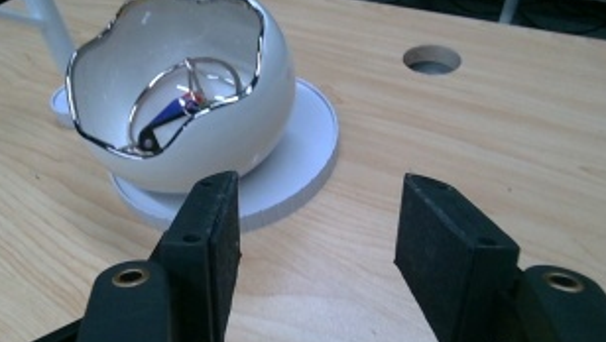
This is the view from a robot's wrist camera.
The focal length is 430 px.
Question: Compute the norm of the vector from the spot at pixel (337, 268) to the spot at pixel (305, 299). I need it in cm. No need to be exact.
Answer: Approximately 3 centimetres

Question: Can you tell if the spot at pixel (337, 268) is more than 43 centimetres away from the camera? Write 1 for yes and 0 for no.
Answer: 0

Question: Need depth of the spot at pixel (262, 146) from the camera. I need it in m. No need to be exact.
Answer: Approximately 0.24 metres

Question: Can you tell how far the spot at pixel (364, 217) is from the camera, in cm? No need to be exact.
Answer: Approximately 27 centimetres

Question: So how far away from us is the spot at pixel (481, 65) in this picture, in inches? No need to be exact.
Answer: Approximately 15 inches

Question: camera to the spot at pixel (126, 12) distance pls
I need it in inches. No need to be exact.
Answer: Approximately 11 inches

